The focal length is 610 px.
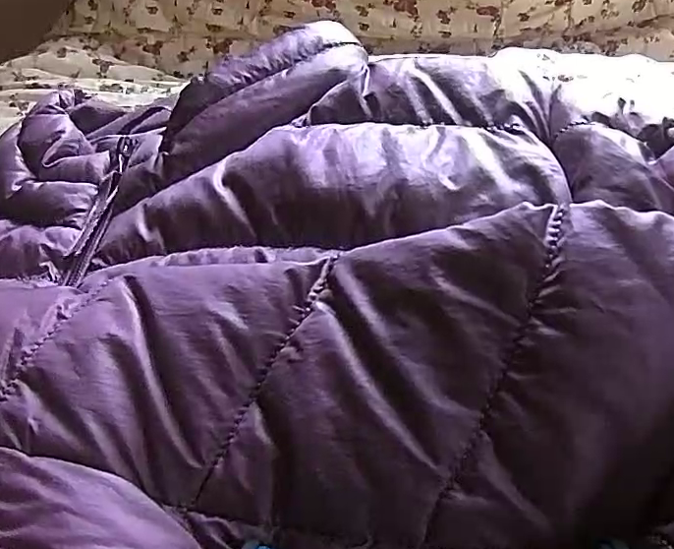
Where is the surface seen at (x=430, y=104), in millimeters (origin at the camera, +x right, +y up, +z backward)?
(29, 56, -193)

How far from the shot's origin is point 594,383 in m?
0.10

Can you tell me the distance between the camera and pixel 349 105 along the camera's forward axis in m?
0.20

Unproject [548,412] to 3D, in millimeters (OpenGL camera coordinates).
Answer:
(39, -25, -104)

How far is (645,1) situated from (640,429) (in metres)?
0.77

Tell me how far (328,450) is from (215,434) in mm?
25

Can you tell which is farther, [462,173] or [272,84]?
[272,84]

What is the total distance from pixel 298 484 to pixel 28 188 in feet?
0.59

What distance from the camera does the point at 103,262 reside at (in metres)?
0.19

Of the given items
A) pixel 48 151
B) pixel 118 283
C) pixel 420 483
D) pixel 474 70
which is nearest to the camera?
pixel 420 483

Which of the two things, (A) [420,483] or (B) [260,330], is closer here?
(A) [420,483]

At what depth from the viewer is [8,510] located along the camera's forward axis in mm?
107

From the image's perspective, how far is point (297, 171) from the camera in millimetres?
177

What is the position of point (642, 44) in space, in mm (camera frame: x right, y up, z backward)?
(362, 310, -658)

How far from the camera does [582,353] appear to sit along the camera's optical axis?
0.11m

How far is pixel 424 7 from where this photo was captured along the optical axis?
685 millimetres

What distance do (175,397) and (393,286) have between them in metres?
0.05

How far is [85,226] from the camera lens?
20.7 cm

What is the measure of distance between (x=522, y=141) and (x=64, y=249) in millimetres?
153

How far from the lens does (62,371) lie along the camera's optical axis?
0.423ft

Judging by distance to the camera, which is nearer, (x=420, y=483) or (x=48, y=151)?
(x=420, y=483)

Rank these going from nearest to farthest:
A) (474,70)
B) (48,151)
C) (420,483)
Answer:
(420,483)
(474,70)
(48,151)
